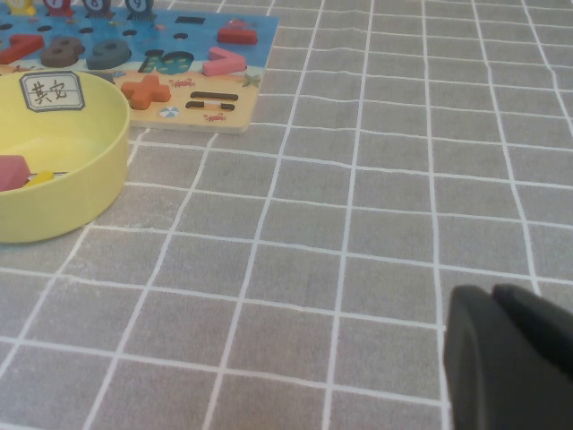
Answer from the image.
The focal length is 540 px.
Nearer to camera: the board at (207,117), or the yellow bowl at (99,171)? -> The yellow bowl
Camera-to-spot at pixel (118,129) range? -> Approximately 13.8 in
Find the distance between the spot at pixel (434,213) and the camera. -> Approximately 12.6 in
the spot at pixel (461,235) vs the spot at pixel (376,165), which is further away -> The spot at pixel (376,165)
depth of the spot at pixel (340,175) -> Approximately 13.8 in
